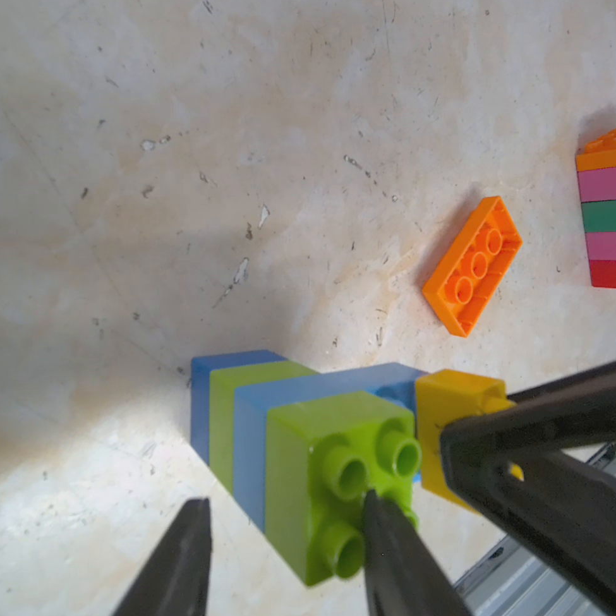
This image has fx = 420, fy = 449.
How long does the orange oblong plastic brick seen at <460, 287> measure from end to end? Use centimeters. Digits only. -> 6.6
